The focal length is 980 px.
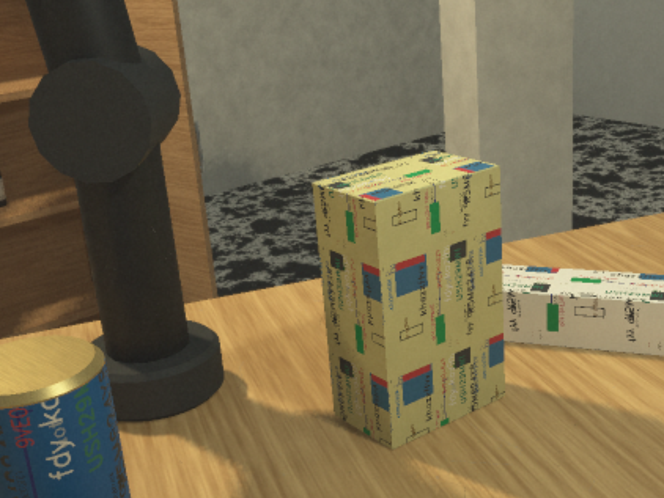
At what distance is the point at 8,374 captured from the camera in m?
0.48

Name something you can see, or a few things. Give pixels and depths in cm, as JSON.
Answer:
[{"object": "can", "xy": [43, 456], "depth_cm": 46.8}, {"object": "box", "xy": [413, 292], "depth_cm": 57.0}]

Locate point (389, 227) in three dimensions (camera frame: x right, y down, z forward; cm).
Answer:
(3.2, -1.2, 54.8)

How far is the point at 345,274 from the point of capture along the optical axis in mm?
581

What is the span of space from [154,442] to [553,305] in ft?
0.95

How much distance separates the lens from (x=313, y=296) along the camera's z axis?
2.740 feet

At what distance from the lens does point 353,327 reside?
59.0cm

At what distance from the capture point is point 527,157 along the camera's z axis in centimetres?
218.0

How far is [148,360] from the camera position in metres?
0.66

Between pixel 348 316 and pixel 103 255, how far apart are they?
166 millimetres

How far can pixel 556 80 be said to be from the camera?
214.4 cm

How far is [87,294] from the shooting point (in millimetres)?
2355

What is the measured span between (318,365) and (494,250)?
0.573ft

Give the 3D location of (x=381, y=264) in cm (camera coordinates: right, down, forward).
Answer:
(2.8, 0.9, 55.1)

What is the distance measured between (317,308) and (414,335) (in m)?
0.24
